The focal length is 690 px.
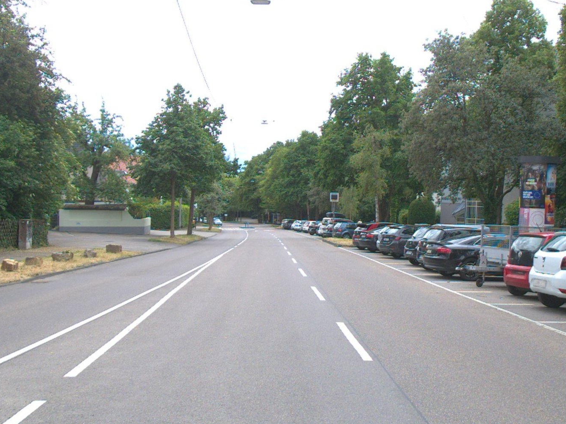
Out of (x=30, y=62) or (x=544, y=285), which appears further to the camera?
(x=30, y=62)

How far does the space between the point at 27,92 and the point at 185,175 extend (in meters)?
21.0

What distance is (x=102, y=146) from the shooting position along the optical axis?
54.6 meters

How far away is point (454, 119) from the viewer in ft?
95.2

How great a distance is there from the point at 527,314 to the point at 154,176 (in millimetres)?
34706

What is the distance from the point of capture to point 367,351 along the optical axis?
325 inches

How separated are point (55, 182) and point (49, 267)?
10110 millimetres

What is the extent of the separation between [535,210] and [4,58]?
2112 cm

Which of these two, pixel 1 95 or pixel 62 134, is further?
pixel 62 134

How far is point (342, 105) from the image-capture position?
59332 mm

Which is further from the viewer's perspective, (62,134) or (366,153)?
(366,153)

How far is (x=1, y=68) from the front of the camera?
2686 cm

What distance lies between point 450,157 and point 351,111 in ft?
81.9

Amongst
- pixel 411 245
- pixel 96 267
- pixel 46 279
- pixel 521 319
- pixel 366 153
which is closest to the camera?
pixel 521 319

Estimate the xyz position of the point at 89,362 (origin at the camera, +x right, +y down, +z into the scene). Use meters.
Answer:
(-2.14, 1.59, 7.64)

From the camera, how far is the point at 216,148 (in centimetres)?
5174

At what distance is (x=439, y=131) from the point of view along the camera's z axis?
30542 millimetres

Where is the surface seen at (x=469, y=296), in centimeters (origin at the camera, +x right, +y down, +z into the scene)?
(415, 180, 1520)

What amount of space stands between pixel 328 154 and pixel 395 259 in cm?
2711

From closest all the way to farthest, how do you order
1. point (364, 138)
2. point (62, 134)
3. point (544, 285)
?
1. point (544, 285)
2. point (62, 134)
3. point (364, 138)

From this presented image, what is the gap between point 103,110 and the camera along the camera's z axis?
2157 inches

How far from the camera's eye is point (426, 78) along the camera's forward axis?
103 feet

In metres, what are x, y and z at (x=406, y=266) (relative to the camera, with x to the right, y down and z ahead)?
(4.53, 1.89, 24.95)
